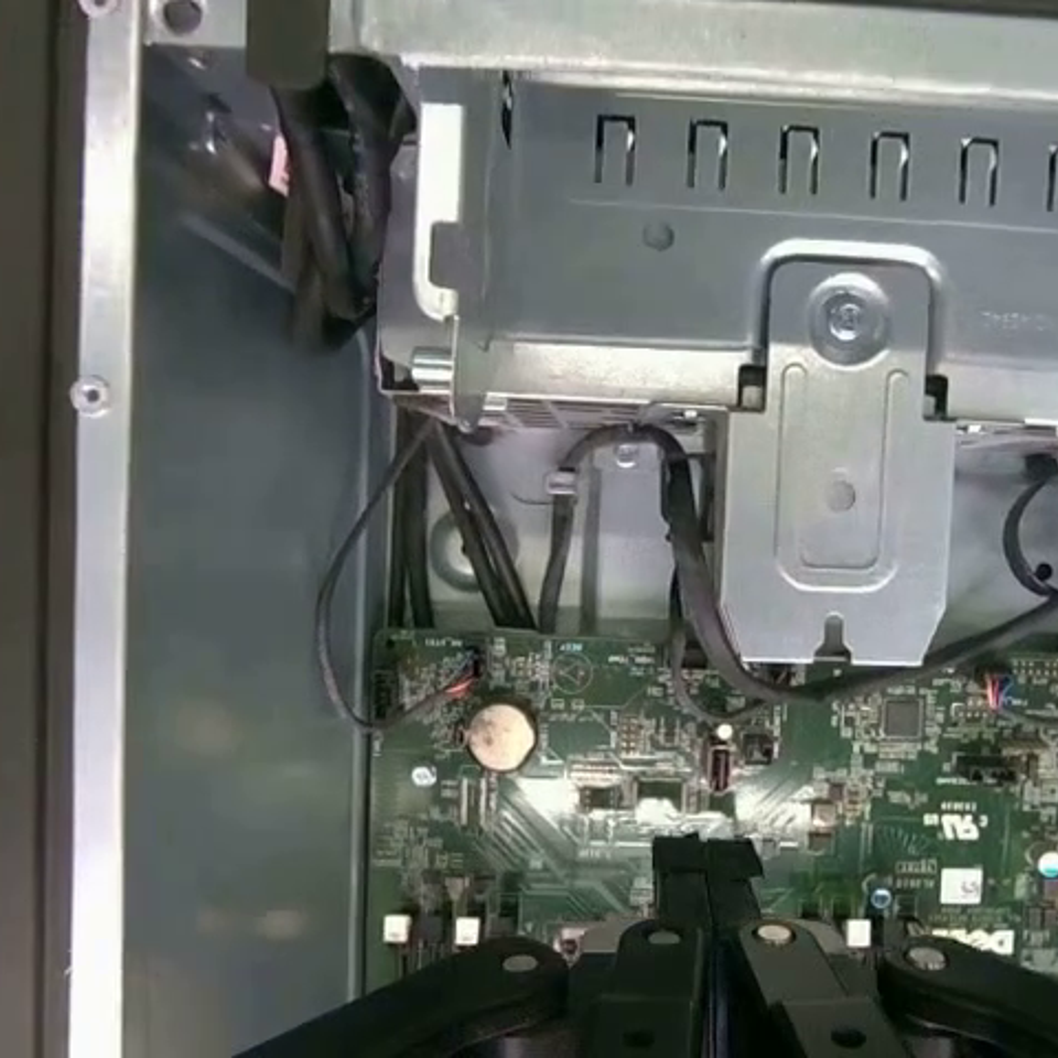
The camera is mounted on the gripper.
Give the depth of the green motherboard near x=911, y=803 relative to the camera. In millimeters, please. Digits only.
273
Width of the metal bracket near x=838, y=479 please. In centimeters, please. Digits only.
4.9
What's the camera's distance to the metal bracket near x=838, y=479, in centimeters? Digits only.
18.4
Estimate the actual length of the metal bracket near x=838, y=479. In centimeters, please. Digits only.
8.5
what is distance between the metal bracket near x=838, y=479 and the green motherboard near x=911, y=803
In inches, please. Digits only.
5.4
